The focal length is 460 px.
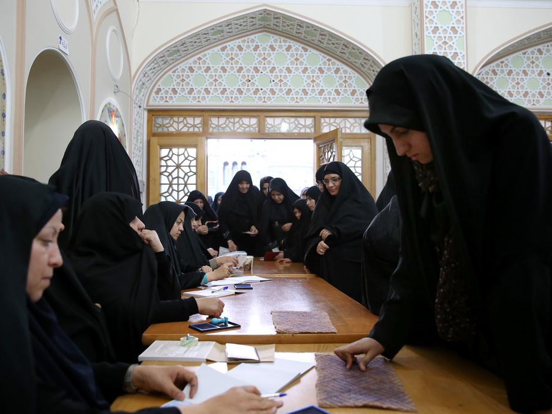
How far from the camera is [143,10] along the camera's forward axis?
6464 mm

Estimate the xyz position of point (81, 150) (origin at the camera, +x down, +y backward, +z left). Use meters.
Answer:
(-0.31, -2.55, 1.07)

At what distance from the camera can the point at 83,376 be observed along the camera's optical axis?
1.00m

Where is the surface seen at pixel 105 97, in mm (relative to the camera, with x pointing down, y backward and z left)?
(-1246, -5245, 1940)

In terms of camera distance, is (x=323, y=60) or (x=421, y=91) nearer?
(x=421, y=91)

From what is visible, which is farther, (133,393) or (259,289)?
(259,289)

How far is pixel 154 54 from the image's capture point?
6.45 metres

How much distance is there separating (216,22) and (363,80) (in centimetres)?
238

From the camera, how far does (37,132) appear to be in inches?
180

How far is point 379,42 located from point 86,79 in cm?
409

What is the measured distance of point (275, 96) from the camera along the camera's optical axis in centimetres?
704

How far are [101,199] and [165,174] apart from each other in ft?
16.6

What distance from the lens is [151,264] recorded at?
2058 millimetres

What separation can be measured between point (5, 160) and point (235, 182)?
313 cm

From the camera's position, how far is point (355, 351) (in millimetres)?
1218

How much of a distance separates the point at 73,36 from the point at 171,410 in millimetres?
4252

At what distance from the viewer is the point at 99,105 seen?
198 inches

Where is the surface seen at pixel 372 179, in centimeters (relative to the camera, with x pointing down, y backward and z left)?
(-43, -725, -151)

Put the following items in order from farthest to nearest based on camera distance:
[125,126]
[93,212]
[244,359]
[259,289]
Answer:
[125,126]
[259,289]
[93,212]
[244,359]

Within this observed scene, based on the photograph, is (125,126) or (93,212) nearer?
(93,212)

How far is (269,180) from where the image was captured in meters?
6.41

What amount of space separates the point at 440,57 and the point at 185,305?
1.33m

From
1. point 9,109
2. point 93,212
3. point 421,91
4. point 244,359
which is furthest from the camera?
point 9,109
